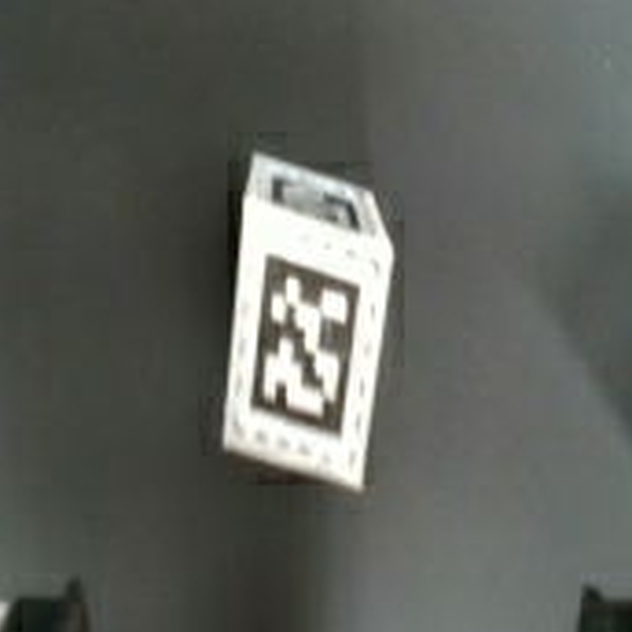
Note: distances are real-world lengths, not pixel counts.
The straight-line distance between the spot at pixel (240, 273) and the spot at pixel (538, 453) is 0.091m.
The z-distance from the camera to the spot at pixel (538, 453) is 0.161m.
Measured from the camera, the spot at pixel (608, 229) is 0.152m away.
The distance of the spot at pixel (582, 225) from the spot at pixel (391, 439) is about 0.057m.
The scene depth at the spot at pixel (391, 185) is 0.147m.
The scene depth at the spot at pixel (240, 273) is 0.119m.
